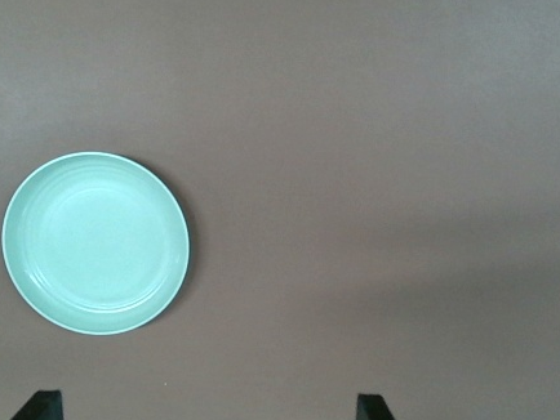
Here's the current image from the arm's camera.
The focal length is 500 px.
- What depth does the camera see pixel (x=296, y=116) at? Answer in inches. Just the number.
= 21.0
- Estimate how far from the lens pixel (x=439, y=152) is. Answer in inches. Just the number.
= 21.6
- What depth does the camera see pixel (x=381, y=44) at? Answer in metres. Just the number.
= 0.528
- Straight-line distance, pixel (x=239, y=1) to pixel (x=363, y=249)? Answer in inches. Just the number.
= 11.5
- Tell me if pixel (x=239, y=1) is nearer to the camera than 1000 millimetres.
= yes
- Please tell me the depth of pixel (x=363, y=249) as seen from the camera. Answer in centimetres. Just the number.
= 55.9
